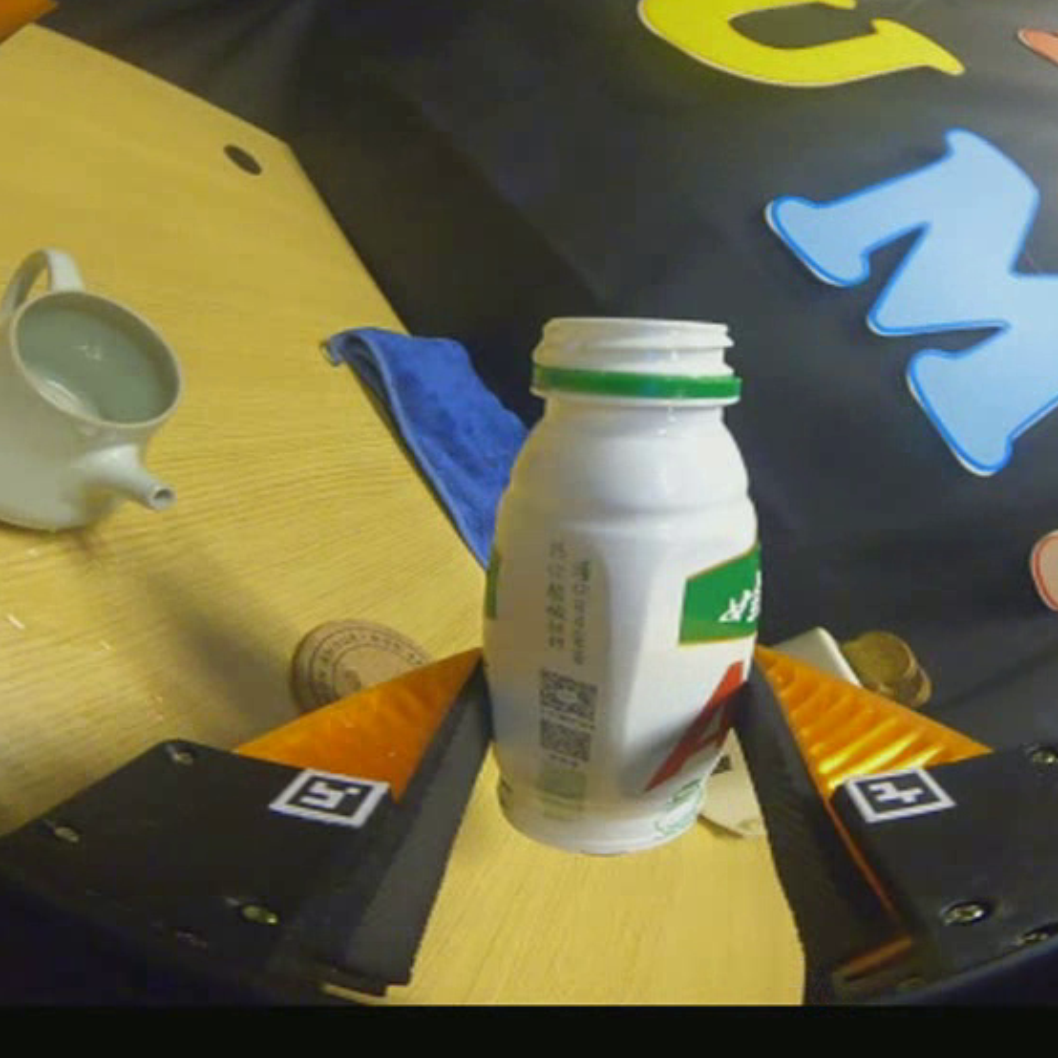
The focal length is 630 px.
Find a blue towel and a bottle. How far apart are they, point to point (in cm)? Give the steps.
Blue towel: at (457, 428), depth ≈ 41.9 cm
Bottle: at (627, 520), depth ≈ 10.1 cm
Offset across the image ≈ 10.8 cm
Depth offset = 41.9 − 10.1 = 31.8 cm
Straight-line distance = √(offset across the image² + depth offset²) = √(10.8² + 31.8²) = 33.6 cm
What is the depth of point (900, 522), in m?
0.487
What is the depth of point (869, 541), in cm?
49.4
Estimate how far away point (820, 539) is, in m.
0.503
